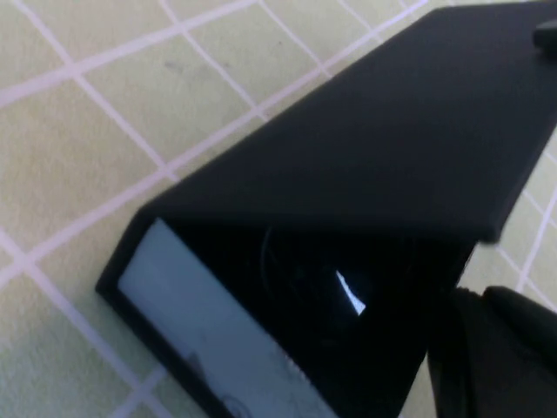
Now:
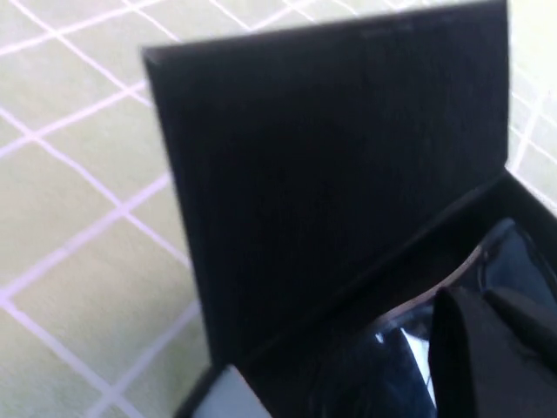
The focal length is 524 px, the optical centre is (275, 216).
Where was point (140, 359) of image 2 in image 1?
[67, 231]
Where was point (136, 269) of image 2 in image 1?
[77, 138]
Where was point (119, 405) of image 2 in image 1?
[35, 274]
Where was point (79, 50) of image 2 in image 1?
out of view
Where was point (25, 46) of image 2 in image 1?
out of view
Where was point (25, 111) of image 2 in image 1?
out of view
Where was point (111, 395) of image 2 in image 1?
[27, 262]
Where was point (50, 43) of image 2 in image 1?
out of view
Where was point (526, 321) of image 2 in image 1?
on the gripper
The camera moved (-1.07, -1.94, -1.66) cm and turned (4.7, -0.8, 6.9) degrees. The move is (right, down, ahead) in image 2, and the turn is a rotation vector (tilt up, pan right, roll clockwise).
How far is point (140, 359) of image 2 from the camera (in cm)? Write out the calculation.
In image 1: (67, 231)
Lens distortion: small
With the camera's turn undone = (67, 231) rotated by (-4.7, 0.8, -6.9) degrees = (80, 298)
Parallax in y = 298 - 359 = -61 px
Pixels from centre = 298 - 216 = 82 px
Depth = (focal length * move down - pixels from centre * move ahead) / parallax = (524 * (-1.94) - 82 * (-1.66)) / (-61) = (-1016.56 - (-136.12)) / (-61) = -880.44 / (-61) = 14.4 cm
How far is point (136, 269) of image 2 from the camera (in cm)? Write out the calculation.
In image 1: (77, 138)
Lens distortion: small
With the camera's turn undone = (77, 138) rotated by (-4.7, 0.8, -6.9) degrees = (81, 205)
Parallax in y = 205 - 269 = -64 px
Pixels from centre = 205 - 216 = -11 px
Depth = (focal length * move down - pixels from centre * move ahead) / parallax = (524 * (-1.94) - (-11) * (-1.66)) / (-64) = (-1016.56 - 18.26) / (-64) = -1034.82 / (-64) = 16.2 cm
